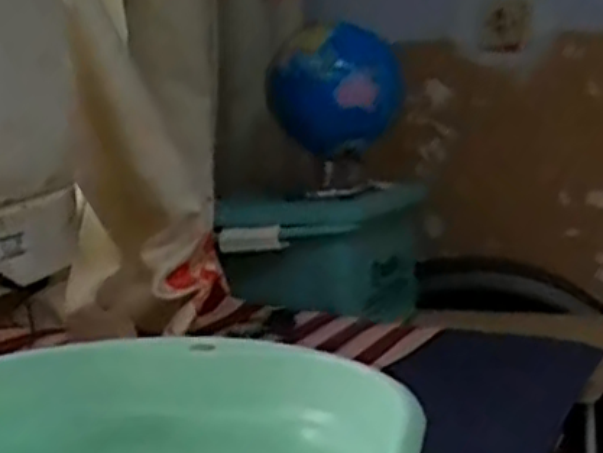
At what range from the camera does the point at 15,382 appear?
1.967 feet

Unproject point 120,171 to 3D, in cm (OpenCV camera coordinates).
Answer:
(-18.6, -5.7, 92.5)

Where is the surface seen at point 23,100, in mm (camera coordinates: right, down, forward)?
(-265, -120, 855)

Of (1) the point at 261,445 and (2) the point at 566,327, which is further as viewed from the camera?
(2) the point at 566,327

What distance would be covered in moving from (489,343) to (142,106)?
19.46 inches

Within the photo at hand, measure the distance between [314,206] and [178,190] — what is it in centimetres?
35.8

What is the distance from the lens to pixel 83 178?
928mm

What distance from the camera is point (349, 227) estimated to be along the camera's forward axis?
4.139 feet

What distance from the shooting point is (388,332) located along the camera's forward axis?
1134mm

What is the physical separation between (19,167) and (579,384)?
64.7 cm

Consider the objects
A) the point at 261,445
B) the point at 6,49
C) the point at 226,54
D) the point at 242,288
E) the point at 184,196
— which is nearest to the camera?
the point at 261,445

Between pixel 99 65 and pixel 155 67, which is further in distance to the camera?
pixel 155 67

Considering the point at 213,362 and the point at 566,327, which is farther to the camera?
the point at 566,327

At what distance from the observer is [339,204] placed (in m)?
1.243

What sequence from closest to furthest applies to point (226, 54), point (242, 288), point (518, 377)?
point (518, 377) < point (242, 288) < point (226, 54)

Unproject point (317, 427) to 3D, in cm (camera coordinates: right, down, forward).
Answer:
(1.0, 12.6, 56.4)

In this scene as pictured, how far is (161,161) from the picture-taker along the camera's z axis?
937 millimetres

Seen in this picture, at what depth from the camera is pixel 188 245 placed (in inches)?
36.98

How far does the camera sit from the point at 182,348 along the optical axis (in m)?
0.614

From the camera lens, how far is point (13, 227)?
86.7 cm

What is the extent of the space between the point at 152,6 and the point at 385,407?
697 mm

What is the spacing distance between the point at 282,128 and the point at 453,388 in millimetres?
420

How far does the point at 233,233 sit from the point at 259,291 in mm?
117
